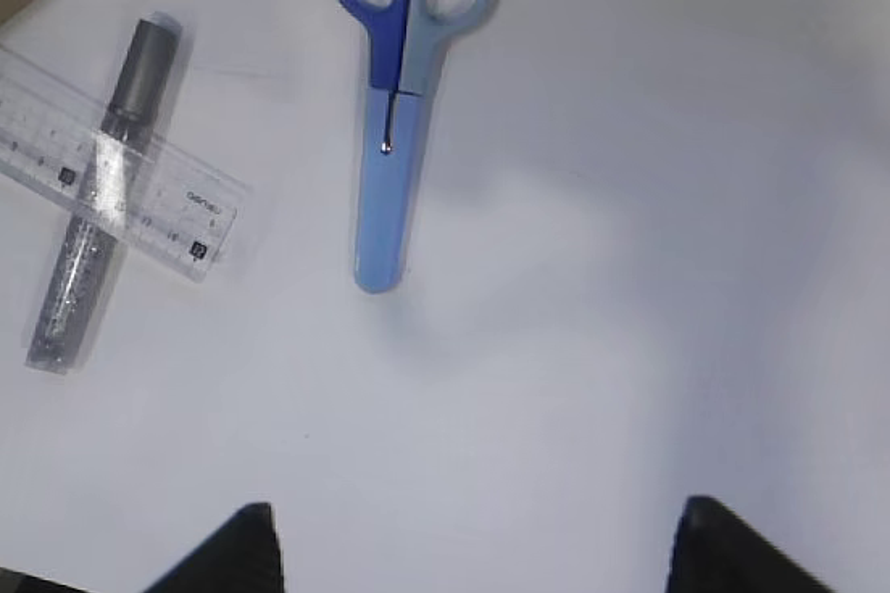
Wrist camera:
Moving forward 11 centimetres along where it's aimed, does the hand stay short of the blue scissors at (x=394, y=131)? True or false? true
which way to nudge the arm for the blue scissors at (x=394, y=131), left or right The answer is left.
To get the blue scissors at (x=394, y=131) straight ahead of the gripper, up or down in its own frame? Move up.
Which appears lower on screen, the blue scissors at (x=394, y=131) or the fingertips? In the frame, the fingertips appear lower than the blue scissors at (x=394, y=131).
